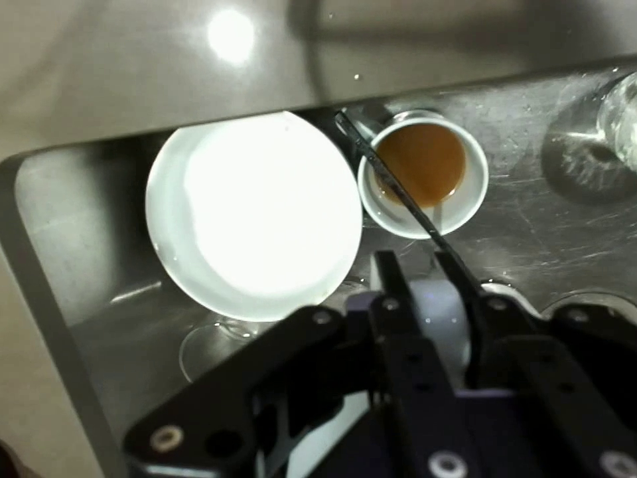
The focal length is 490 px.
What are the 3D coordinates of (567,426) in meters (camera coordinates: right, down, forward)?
(0.039, 0.030, 0.076)

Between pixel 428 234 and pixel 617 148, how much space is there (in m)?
0.147

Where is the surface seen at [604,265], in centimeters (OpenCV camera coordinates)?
(24.7, 2.3, 41.5)

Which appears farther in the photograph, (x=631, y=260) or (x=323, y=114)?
(x=631, y=260)

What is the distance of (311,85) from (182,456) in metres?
0.162

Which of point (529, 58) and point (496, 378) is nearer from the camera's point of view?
point (496, 378)

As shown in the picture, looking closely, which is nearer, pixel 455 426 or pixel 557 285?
pixel 455 426

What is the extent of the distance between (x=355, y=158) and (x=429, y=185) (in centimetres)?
6.9

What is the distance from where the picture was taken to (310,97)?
20.8 cm

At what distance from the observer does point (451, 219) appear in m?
0.351

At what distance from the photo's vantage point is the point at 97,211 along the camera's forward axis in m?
0.357

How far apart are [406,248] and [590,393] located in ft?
1.145

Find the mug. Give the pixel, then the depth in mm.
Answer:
[439, 318], 130 mm

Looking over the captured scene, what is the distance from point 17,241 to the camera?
0.271 m

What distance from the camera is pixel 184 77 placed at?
0.697 ft

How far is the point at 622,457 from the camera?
69mm

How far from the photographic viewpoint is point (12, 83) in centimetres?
22.6

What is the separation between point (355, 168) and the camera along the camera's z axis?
0.354 meters
